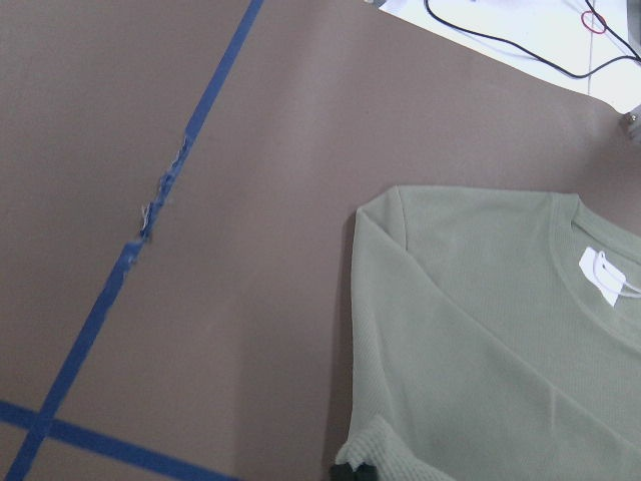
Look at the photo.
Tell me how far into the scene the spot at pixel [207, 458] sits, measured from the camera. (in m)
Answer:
0.266 m
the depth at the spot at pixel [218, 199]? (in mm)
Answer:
327 mm
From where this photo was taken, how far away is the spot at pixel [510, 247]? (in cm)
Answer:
37.0 cm
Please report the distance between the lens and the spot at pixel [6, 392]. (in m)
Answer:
0.256 m
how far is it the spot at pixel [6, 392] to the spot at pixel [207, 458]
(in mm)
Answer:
117 mm
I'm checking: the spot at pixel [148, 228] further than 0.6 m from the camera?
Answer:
no
